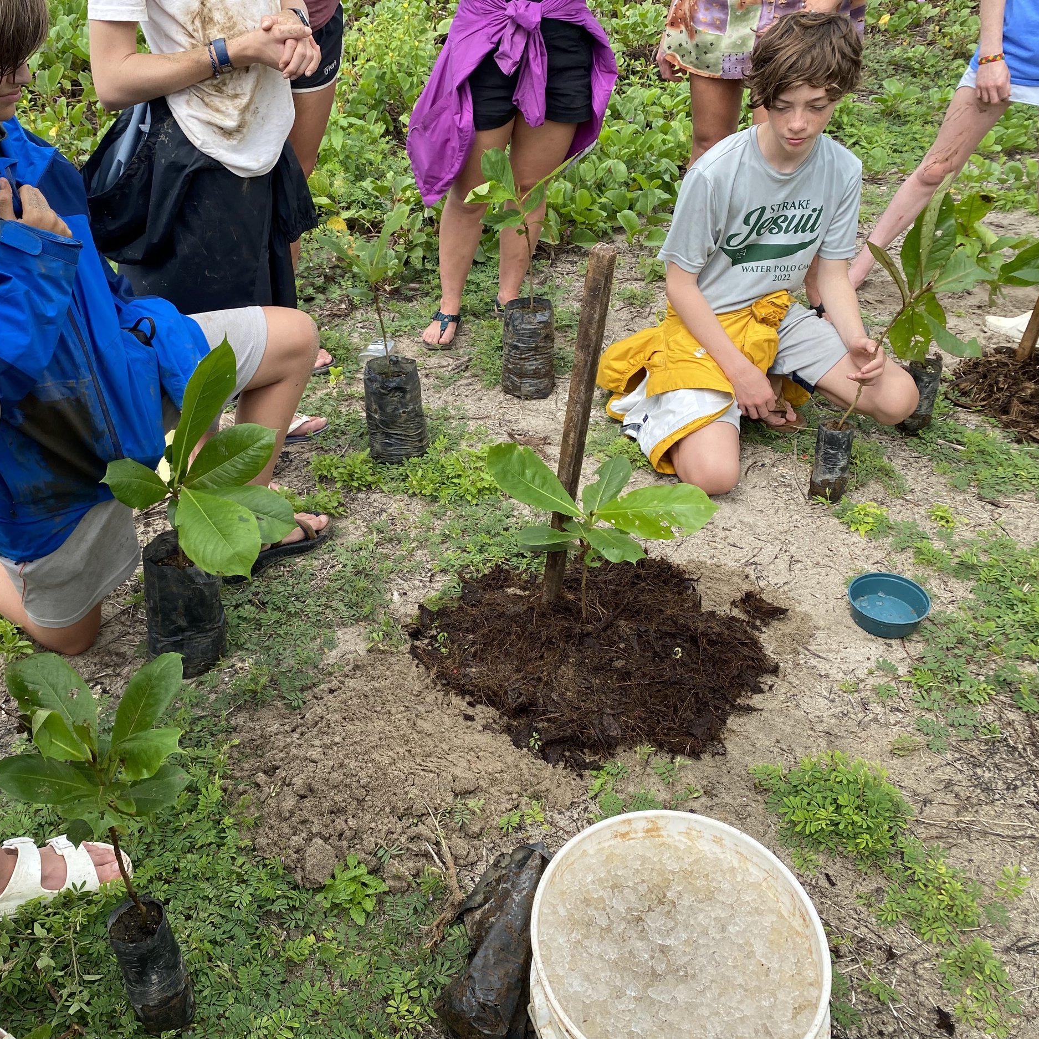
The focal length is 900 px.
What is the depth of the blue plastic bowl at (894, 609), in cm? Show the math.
Opposite edges: (849, 602), (930, 602)
True size ≈ 24.5 cm
Size in the image = 930 − 849 = 81 px
Distance from the camera = focal length × true size ÷ size in the image = 900 × 24.5 ÷ 81 = 272.2 cm
